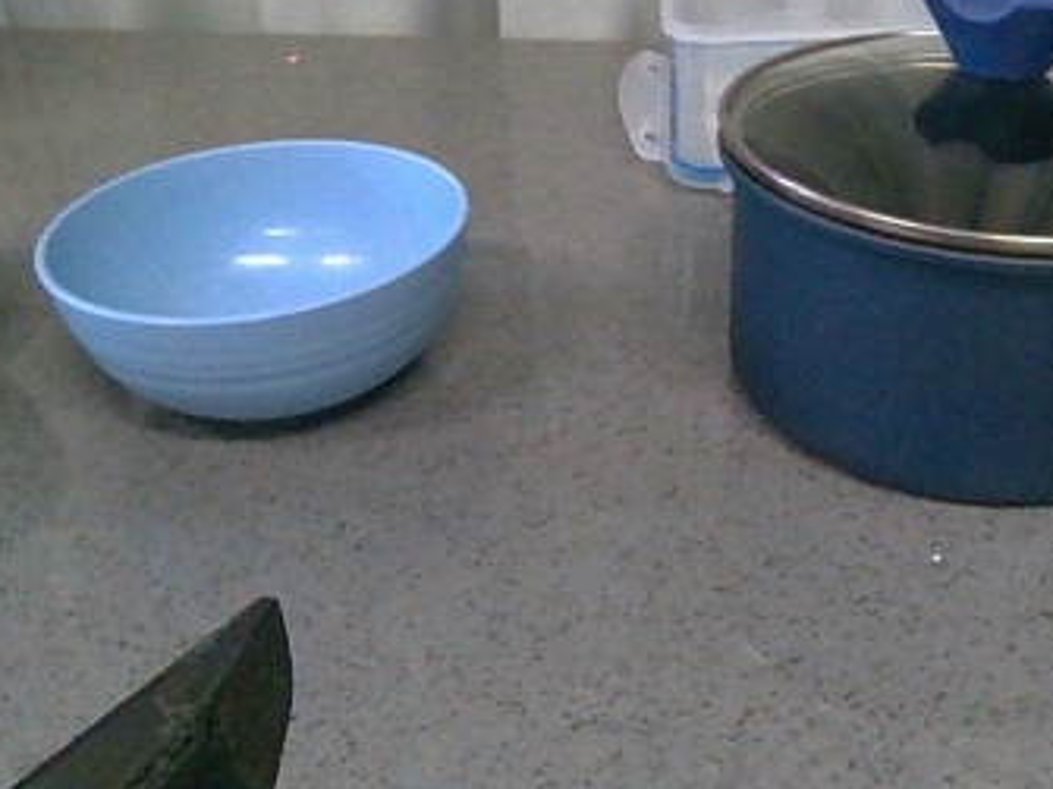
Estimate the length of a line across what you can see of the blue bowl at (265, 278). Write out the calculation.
Real span ≈ 12.3 cm
Opposite edges: (42, 281), (457, 281)
Apparent span = 457 - 42 = 415 px
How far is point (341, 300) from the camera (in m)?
0.359
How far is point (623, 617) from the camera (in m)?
0.325
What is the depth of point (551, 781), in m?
0.280
